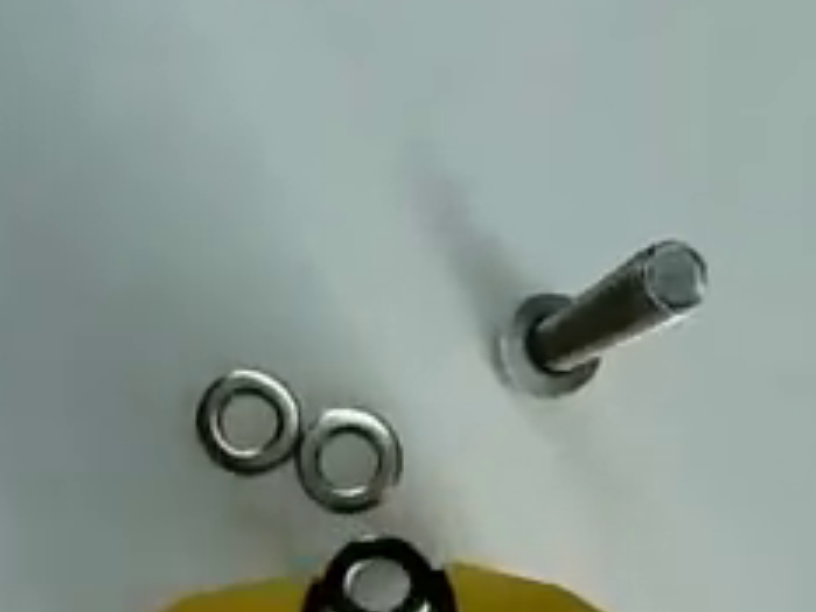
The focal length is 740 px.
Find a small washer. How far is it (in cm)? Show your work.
Position in the image: (239, 386)
Edge pixels: (248, 368), (248, 473)
Apparent size = 473 - 368 = 105 px
Physical size: about 2.0 cm
Depth = focal length * physical size / apparent size = 740 * 2.0 / 105 = 14.1 cm
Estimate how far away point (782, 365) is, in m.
0.138
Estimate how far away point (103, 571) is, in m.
0.127
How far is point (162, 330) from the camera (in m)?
0.140
